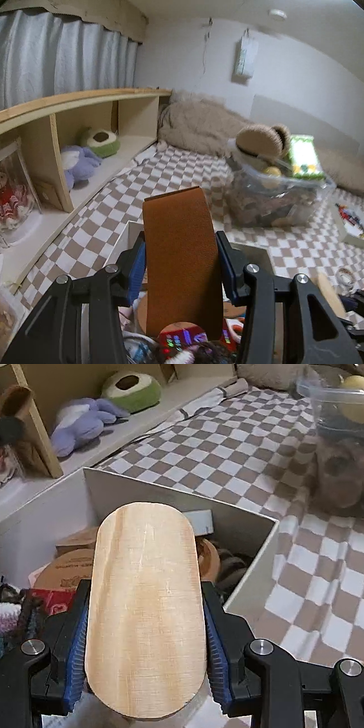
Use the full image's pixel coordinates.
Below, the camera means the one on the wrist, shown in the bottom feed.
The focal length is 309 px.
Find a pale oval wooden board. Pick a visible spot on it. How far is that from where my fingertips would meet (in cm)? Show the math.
Where the fingertips would meet: at (148, 595), depth: about 12.9 cm
Pale oval wooden board: at (146, 607), depth: about 9.9 cm
Ahead = object depth - fingertip depth = 9.9 - 12.9 = -3.0 cm
Right of the fingertips: about -0.1 cm
Down from the fingertips: about -0.5 cm
Distance = sqrt(ahead^2 + right^2 + down^2) = sqrt((-3.0)^2 + (-0.1)^2 + (-0.5)^2) = 3.0 cm
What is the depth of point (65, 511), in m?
0.396
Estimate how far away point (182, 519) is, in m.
0.129
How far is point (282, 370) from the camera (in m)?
0.779
